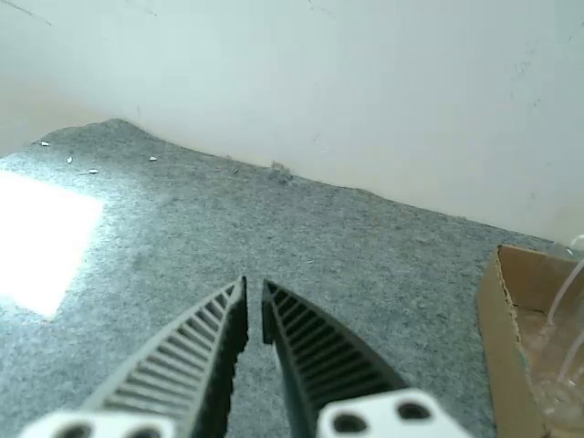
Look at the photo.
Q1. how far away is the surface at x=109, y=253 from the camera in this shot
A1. 36.7 cm.

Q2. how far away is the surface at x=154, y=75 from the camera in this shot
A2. 55.3 cm.

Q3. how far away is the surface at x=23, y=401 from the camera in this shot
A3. 24.8 cm.

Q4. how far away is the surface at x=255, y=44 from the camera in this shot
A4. 47.1 cm.

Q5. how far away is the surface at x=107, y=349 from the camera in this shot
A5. 28.4 cm.

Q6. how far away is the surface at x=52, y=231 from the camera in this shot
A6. 37.3 cm.

